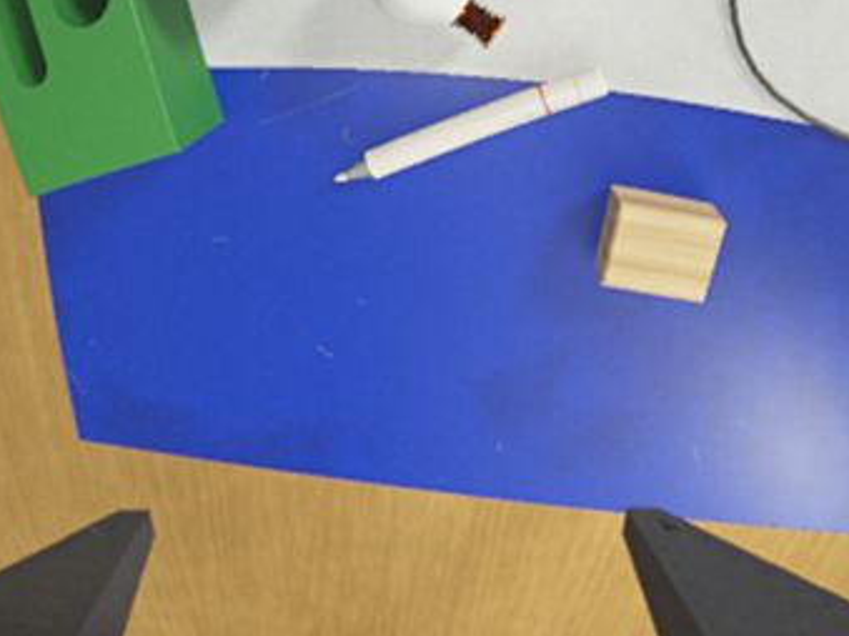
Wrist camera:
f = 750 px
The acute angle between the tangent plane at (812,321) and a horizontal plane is 0°.
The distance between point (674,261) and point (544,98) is 73 millimetres.
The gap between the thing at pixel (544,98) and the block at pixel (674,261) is 34 millimetres.
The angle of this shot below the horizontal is 62°.
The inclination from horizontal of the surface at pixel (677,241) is 0°.
